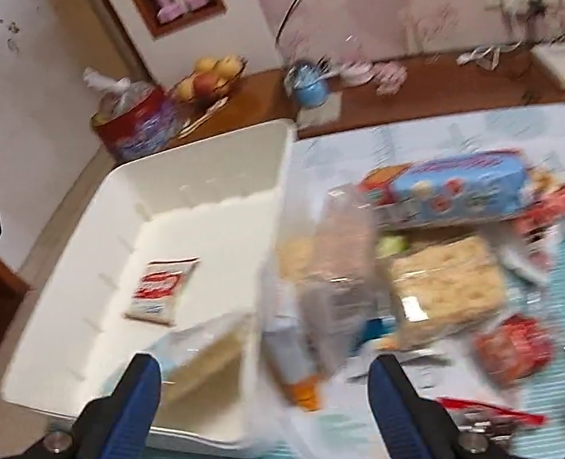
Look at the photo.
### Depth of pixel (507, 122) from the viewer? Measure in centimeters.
42.7 centimeters

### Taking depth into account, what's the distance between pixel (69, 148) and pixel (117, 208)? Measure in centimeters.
208.4 centimeters

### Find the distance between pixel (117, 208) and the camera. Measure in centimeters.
47.2 centimeters

